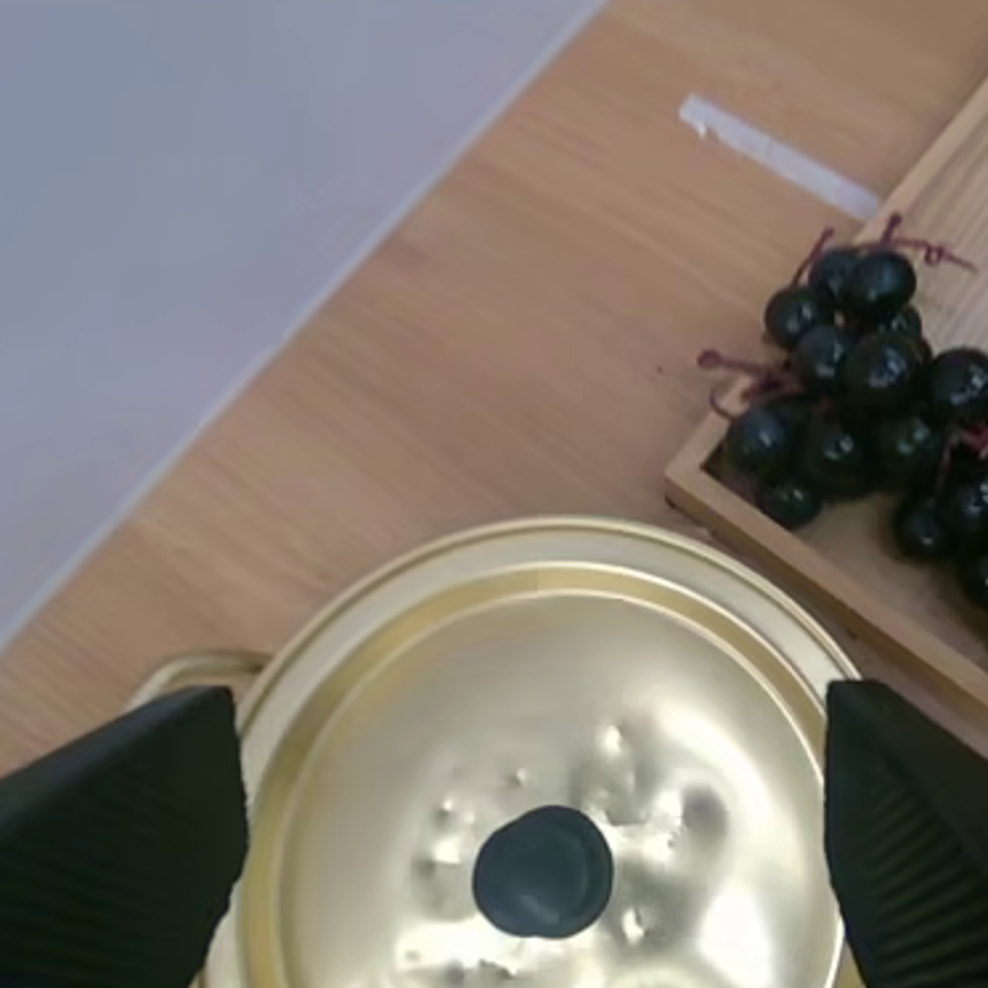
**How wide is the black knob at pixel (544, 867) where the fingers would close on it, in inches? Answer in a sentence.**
Side to side, the width of the black knob at pixel (544, 867) is about 1.2 in.

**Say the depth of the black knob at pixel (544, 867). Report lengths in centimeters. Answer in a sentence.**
Looking through the camera, the black knob at pixel (544, 867) is about 21.1 cm away.

